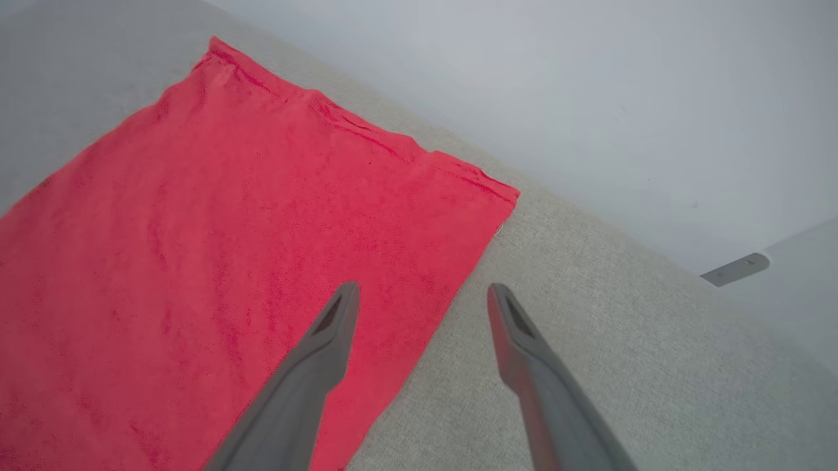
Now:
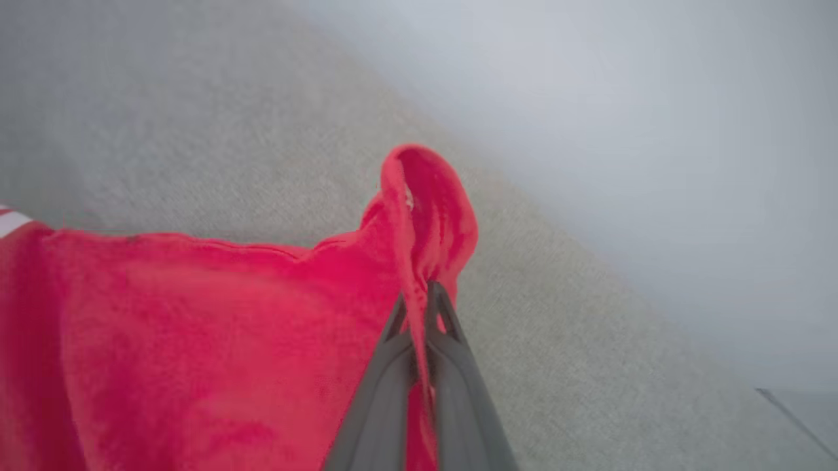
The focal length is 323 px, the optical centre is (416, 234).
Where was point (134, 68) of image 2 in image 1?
[168, 47]
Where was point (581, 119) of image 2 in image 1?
[521, 65]
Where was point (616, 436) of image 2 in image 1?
[574, 278]
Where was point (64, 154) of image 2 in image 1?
[117, 102]
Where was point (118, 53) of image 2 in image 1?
[155, 38]
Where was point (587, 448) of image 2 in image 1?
[550, 284]
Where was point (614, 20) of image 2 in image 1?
out of view
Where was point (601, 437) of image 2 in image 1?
[562, 277]
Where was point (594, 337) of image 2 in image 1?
[548, 212]
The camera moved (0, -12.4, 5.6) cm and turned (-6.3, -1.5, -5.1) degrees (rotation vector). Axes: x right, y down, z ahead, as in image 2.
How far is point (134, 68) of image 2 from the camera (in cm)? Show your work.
Match in image 1: (168, 47)
Lens distortion: too large to triangulate
Depth ~ 26.9 cm
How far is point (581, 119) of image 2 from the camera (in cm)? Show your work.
Match in image 1: (521, 65)
Lens distortion: small
Corrected for the turn = (521, 65) rotated by (6.3, 1.5, 5.1) degrees = (555, 26)
Shift in y = 26 - 119 = -93 px
Pixels from centre = 26 - 234 = -208 px
Depth = (focal length * move down - pixels from centre * move ahead) / shift = (323 * (-12.4) - (-208) * 5.6) / (-93) = (-4005.2 - (-1164.8)) / (-93) = -2840.4 / (-93) = 30.5 cm
